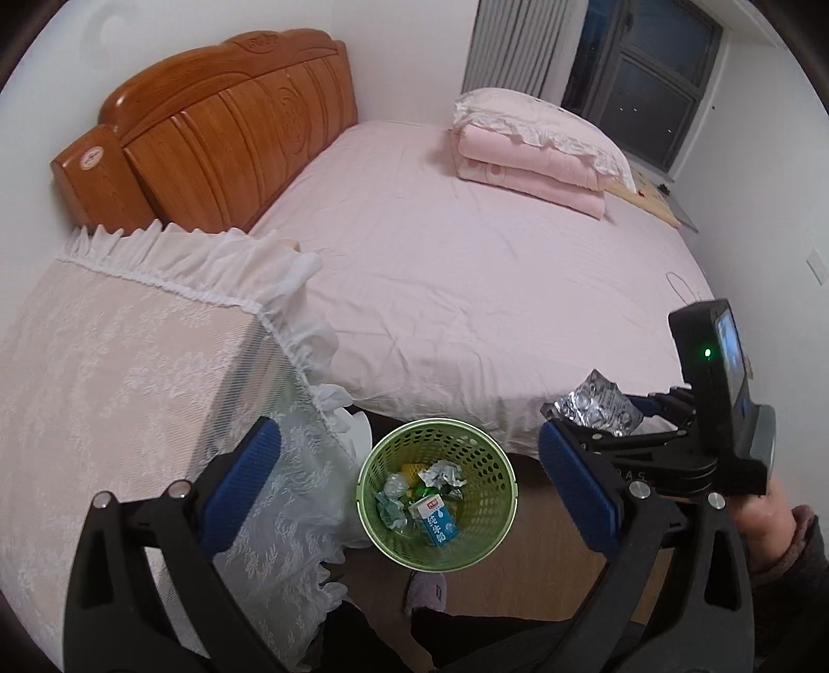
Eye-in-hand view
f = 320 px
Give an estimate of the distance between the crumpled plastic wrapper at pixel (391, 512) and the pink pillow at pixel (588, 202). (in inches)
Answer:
My estimate is 50.8 inches.
